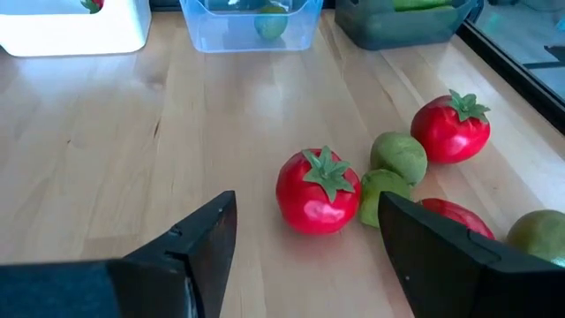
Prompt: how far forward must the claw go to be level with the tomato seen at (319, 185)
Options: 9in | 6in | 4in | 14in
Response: 4in

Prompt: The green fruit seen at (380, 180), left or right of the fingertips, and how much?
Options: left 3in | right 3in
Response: right 3in

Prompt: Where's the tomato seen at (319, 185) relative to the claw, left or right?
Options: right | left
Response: right

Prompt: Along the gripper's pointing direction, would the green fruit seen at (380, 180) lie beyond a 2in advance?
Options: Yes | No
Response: Yes

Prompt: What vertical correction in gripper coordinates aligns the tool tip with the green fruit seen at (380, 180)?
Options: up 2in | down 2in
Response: down 2in

